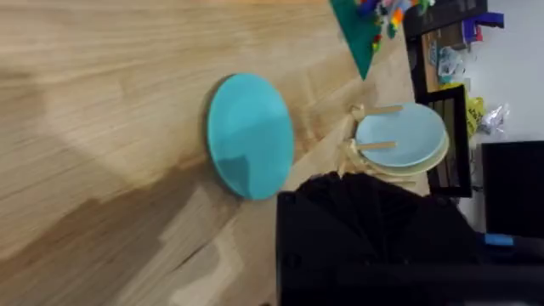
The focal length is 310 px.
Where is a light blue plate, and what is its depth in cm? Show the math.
Location: (250, 127)
Endpoints: (250, 74), (250, 198)
Span in pixels = 198 - 74 = 124 px
Physical span ≈ 11.1 cm
Depth = focal length × physical span / span in pixels = 310 × 11.1 / 124 = 27.8 cm
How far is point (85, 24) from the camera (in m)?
0.180
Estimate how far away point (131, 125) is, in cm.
19.7
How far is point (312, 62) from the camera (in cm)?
38.6
